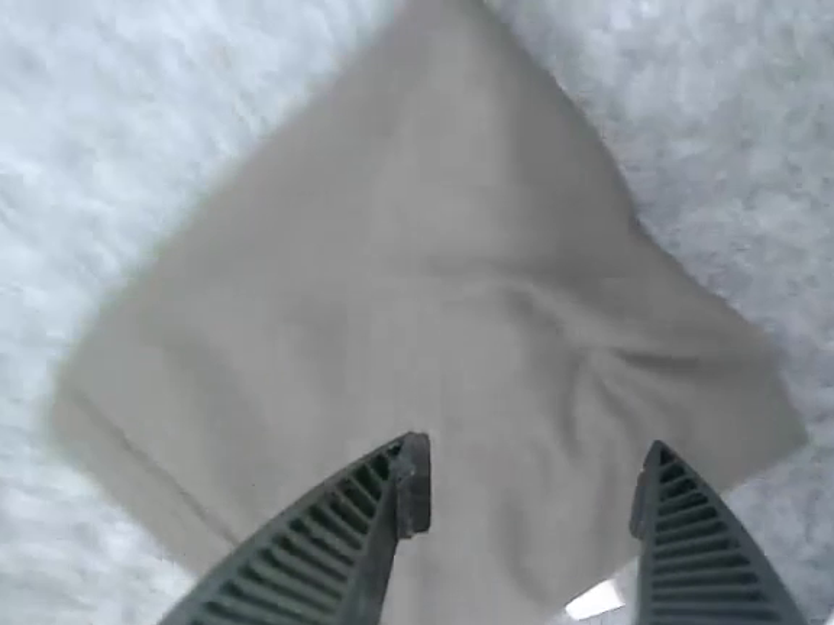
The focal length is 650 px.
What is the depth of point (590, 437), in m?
0.216
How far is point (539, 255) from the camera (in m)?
0.205
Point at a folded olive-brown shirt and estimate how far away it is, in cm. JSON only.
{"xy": [422, 290], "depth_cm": 20.8}
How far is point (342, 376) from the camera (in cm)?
21.5
